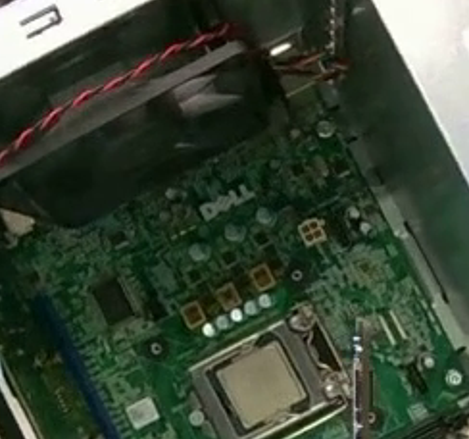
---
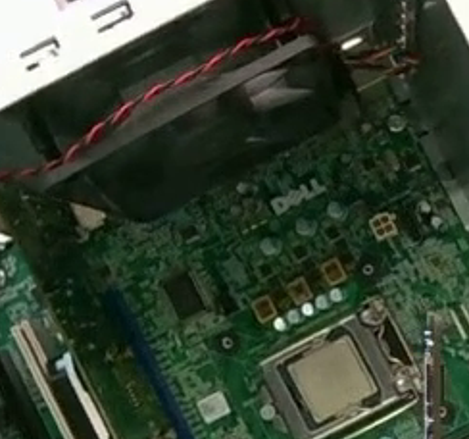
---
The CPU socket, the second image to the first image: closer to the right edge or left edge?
left edge
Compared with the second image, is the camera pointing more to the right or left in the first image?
right
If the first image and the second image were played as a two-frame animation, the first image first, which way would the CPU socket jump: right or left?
right
